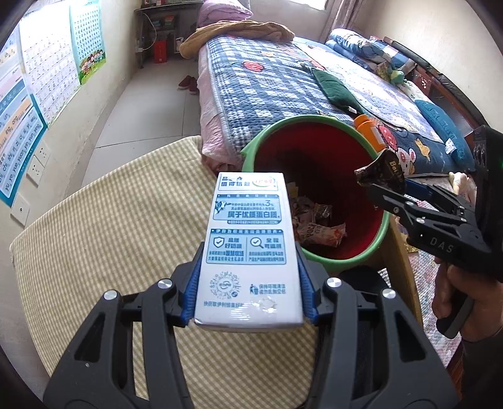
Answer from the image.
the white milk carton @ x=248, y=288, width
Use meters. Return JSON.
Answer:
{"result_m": 0.049}
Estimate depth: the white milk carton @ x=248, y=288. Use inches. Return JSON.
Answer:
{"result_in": 3.3}
